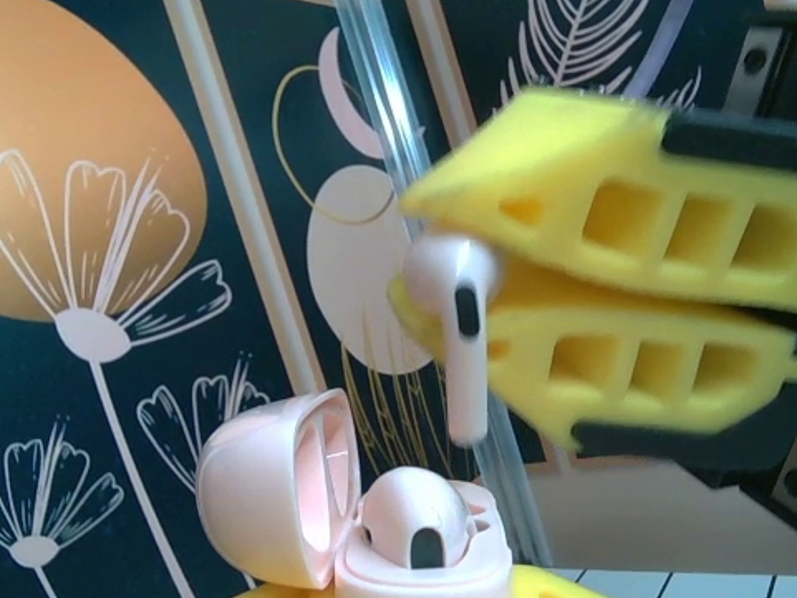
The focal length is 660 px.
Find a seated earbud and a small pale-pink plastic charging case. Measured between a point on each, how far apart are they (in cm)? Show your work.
Seated earbud: at (418, 525), depth ≈ 6.9 cm
Small pale-pink plastic charging case: at (279, 484), depth ≈ 7.1 cm
Offset across the image ≈ 1.6 cm
Depth offset = 7.1 - 6.9 = 0.2 cm
Total distance = √(offset across the image² + depth offset²) = √(1.6² + 0.2²) = 1.6 cm
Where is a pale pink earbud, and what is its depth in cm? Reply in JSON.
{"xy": [451, 272], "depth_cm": 9.1}
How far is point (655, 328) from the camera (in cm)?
10.2
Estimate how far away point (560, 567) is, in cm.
83.8
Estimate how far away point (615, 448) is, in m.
0.111
